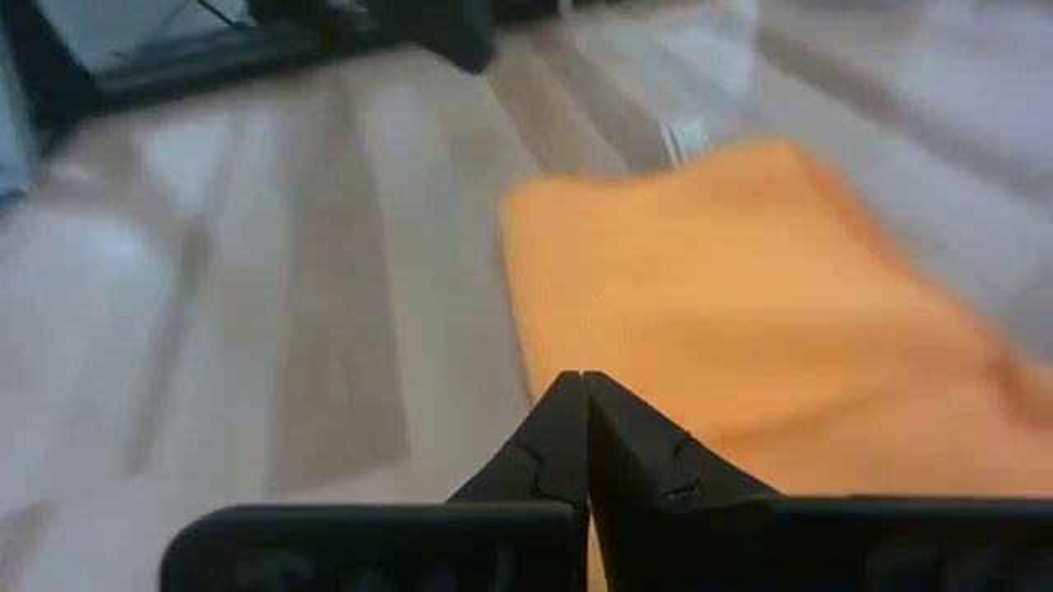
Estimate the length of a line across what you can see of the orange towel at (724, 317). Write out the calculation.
Actual size: about 16.2 cm
Edges: (515, 317), (976, 317)
Size in the image = 976 - 515 = 461 px
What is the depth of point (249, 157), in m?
0.35
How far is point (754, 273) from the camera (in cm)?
21.3
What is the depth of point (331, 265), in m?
0.25
